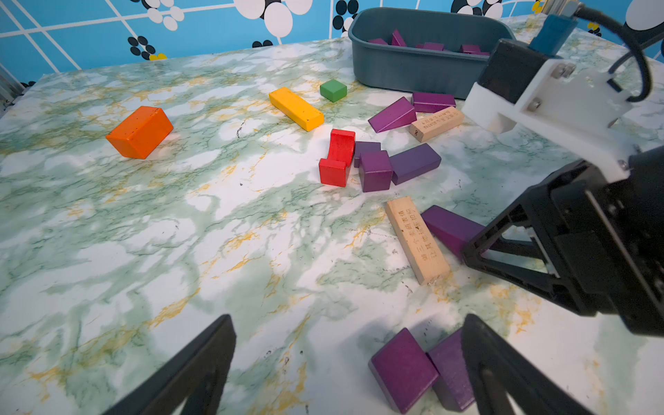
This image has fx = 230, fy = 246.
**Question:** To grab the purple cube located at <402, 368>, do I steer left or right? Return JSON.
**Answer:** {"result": "right"}

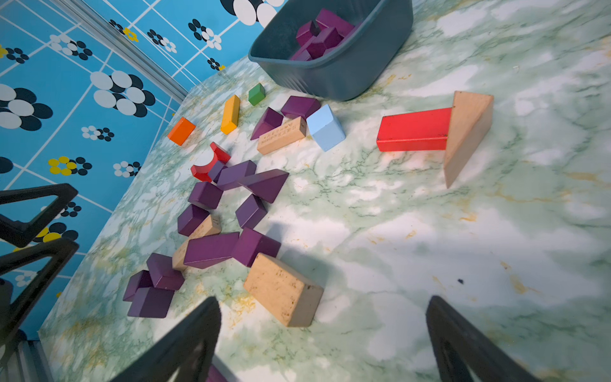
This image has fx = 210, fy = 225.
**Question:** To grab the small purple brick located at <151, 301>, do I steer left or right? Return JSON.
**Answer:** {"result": "left"}

